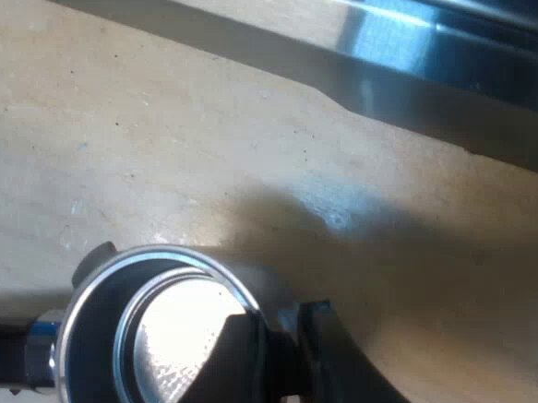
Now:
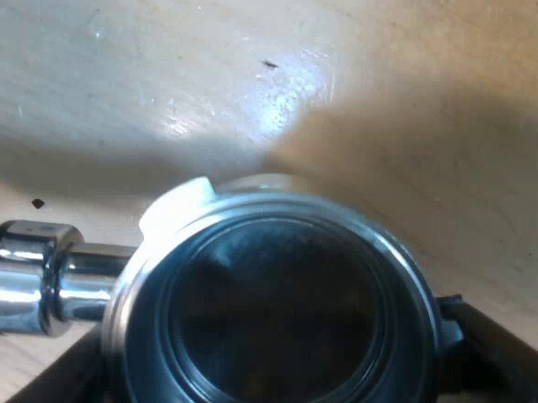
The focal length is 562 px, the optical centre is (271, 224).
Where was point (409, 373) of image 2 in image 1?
on the gripper
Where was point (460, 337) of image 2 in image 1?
on the gripper
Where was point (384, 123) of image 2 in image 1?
hidden
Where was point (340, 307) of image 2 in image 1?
out of view
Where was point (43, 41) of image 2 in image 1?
[23, 250]
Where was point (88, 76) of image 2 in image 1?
[58, 278]
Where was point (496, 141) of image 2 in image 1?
[416, 336]
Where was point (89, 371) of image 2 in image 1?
on the gripper
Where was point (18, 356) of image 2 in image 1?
out of view
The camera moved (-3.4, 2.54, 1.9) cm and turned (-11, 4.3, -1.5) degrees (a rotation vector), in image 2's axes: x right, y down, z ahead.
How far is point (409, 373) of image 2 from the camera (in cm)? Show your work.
Same point in image 1: it moves with the camera, so can't triangulate
Depth by eye ≈ 10.5 cm
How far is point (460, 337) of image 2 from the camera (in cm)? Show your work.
Same point in image 1: it moves with the camera, so can't triangulate
Depth by eye ≈ 9.7 cm
